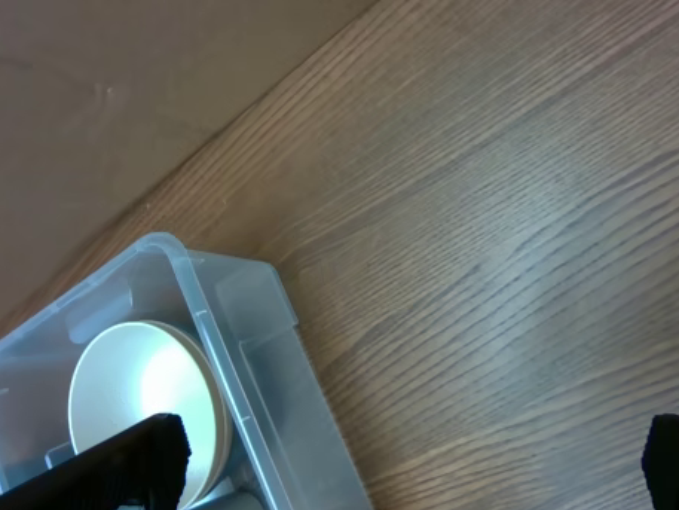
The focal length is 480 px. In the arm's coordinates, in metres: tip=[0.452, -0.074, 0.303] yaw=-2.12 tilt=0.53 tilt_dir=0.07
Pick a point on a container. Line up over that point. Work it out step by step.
Container: pixel (207, 292)
Where the gripper would land: (535, 307)
Gap right in the picture: about -0.220 m
Gap up in the picture: about 0.013 m
Picture right, in the arm's axes = (cos(yaw), sin(yaw)) = (cos(-2.12), sin(-2.12)) = (-0.522, -0.853)
Picture up, in the arm's axes = (-sin(yaw), cos(yaw)) = (0.853, -0.522)
Move = gap right * picture right + gap up * picture up = -0.220 * (-0.522, -0.853) + 0.013 * (0.853, -0.522) = (0.126, 0.181) m
Goal = tip + move = (0.452, -0.074) + (0.126, 0.181) = (0.578, 0.107) m
Distance to move = sqrt(0.126^2 + 0.181^2) = 0.221 m
Lined up before moving (within 0.02 m)? 0.221 >= 0.02, so no
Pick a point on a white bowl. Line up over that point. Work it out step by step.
White bowl: pixel (143, 376)
Where the gripper would land: (535, 307)
Gap right in the picture: about -0.345 m
Gap up in the picture: about -0.072 m
Picture right, in the arm's axes = (cos(yaw), sin(yaw)) = (cos(-2.12), sin(-2.12)) = (-0.522, -0.853)
Picture up, in the arm's axes = (-sin(yaw), cos(yaw)) = (0.853, -0.522)
Move = gap right * picture right + gap up * picture up = -0.345 * (-0.522, -0.853) + (-0.072) * (0.853, -0.522) = (0.119, 0.332) m
Goal = tip + move = (0.452, -0.074) + (0.119, 0.332) = (0.571, 0.258) m
Distance to move = sqrt(0.119^2 + 0.332^2) = 0.353 m
Lined up before moving (within 0.02 m)? 0.353 >= 0.02, so no
